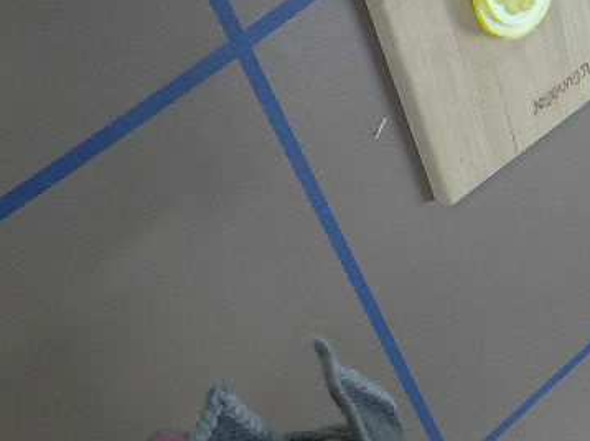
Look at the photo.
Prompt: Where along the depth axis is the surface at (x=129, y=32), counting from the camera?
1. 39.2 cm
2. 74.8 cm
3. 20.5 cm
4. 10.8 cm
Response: 1

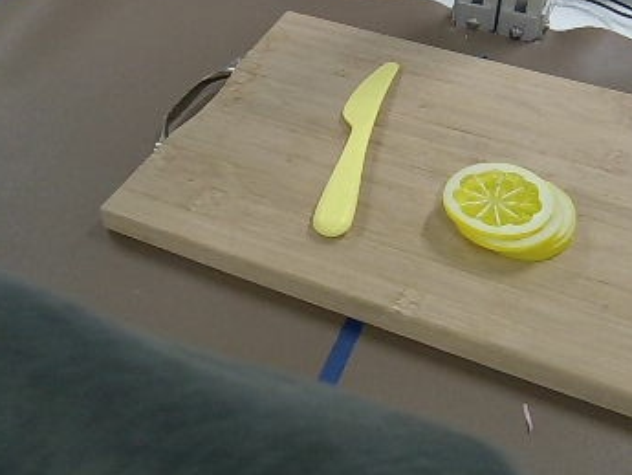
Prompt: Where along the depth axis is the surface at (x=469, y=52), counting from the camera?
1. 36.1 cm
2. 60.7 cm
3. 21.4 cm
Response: 2

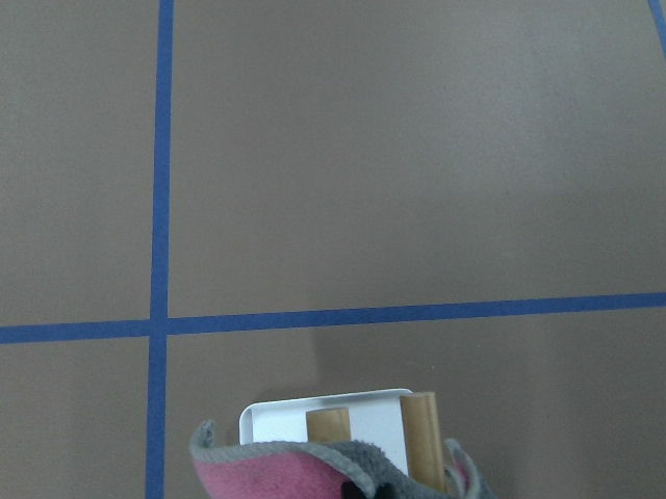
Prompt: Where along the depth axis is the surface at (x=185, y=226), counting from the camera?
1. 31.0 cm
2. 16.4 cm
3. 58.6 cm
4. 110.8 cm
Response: 1

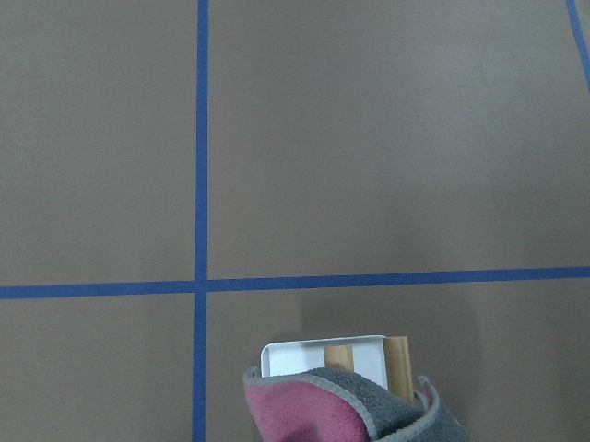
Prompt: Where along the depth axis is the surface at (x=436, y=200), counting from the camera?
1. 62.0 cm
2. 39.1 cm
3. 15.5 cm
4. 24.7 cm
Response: 2

